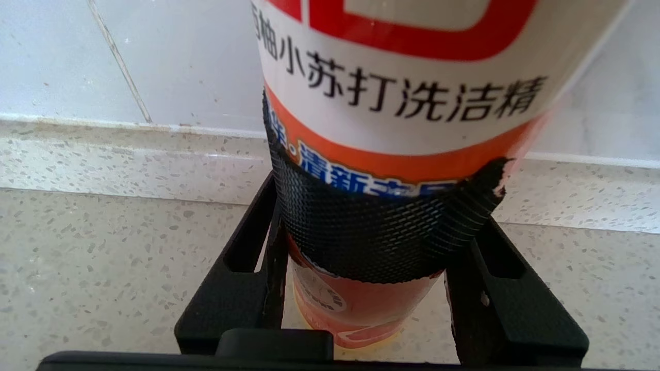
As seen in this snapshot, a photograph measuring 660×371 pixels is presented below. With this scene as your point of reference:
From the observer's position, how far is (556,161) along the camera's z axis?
179 mm

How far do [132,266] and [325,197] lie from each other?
14.9 centimetres

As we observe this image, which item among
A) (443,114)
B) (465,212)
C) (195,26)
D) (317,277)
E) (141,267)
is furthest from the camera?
(141,267)

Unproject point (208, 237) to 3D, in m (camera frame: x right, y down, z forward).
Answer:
(-0.069, 0.027, 0.188)

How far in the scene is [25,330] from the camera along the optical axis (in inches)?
5.97

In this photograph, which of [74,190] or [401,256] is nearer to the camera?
[401,256]

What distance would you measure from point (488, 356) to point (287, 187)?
6.3 cm

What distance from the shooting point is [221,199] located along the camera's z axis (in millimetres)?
198

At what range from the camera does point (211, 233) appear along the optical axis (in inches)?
7.47

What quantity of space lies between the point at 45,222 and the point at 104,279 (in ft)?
0.186

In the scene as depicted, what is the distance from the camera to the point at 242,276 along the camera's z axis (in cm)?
8.5

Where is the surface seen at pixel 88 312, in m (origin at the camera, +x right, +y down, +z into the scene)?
(-0.116, 0.059, 0.158)

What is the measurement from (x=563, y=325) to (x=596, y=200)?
0.152m

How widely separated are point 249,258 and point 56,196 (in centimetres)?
17.6

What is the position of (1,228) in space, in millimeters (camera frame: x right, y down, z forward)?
(-182, 21, 184)

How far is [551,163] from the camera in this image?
7.03 inches

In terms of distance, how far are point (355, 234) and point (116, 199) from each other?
18.0 cm

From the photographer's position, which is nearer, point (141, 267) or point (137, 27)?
point (137, 27)

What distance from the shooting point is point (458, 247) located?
89 millimetres

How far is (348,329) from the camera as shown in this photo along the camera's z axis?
12.3cm

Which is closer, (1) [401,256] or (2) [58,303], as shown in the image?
(1) [401,256]

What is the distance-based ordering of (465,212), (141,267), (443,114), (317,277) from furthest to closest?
1. (141,267)
2. (317,277)
3. (465,212)
4. (443,114)

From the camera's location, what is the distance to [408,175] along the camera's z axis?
0.063 m
